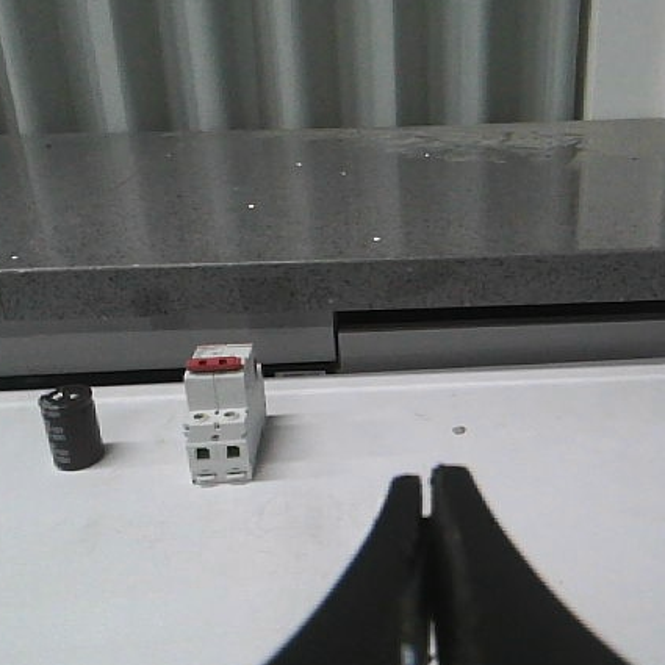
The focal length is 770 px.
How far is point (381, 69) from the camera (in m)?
1.048
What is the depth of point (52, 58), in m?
1.038
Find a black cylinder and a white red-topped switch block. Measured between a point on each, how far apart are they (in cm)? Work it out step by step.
Black cylinder: pixel (71, 424), depth ≈ 46.6 cm
White red-topped switch block: pixel (224, 384), depth ≈ 45.2 cm
Difference across the image ≈ 9.8 cm
Depth difference = 46.6 − 45.2 = 1.4 cm
Total distance = √(difference across the image² + depth difference²) = √(9.8² + 1.4²) = 9.9 cm
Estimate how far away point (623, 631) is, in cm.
35.1
